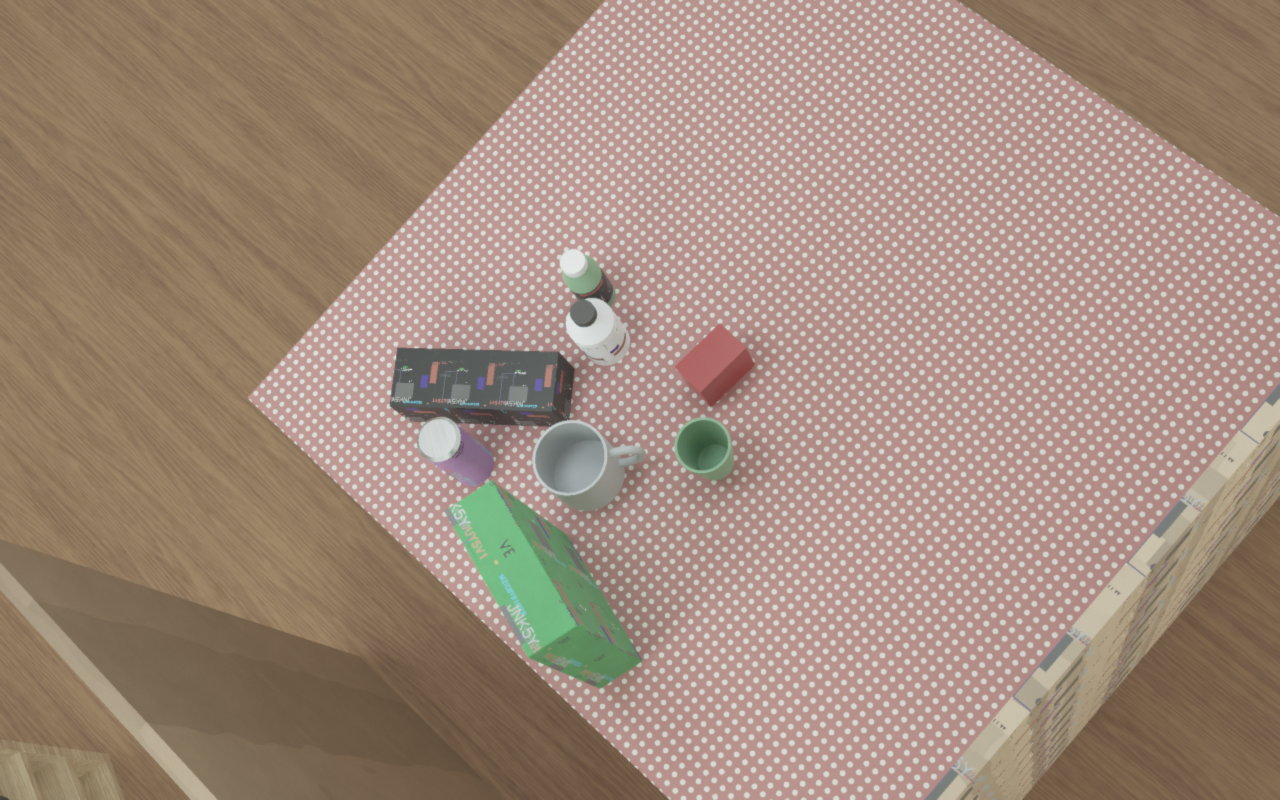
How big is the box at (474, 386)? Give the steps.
True span ≈ 21.6 cm
Endpoints: (392, 383), (572, 390)
Span in the image = √((572 - 392)² + (390 - 383)²) = 180 px
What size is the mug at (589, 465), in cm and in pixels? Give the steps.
True span ≈ 11.0 cm
Endpoints: (545, 432), (620, 488)
Span in the image = √((620 - 545)² + (488 - 432)²) = 94 px
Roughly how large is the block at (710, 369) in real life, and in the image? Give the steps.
True span ≈ 7.5 cm
Endpoints: (692, 387), (738, 342)
Span in the image = √((738 - 692)² + (387 - 342)²) = 64 px
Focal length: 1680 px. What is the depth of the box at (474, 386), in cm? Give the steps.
Distance from the camera = focal length · true span / span in the image = 1680 · 21.6 / 180 = 201.6 cm
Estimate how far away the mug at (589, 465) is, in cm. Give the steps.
Distance from the camera = focal length · true span / span in the image = 1680 · 11.0 / 94 = 196.6 cm
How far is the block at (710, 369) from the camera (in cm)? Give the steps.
Distance from the camera = focal length · true span / span in the image = 1680 · 7.5 / 64 = 196.9 cm
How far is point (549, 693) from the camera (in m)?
2.886
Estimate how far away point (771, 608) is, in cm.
191.1
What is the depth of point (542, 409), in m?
1.960
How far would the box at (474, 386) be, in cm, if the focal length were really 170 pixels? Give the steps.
Distance from the camera = focal length · true span / span in the image = 170 · 21.6 / 180 = 20.4 cm
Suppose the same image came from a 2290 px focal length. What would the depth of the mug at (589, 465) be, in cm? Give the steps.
Distance from the camera = focal length · true span / span in the image = 2290 · 11.0 / 94 = 268.0 cm
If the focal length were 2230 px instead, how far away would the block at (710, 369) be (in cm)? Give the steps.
Distance from the camera = focal length · true span / span in the image = 2230 · 7.5 / 64 = 261.3 cm
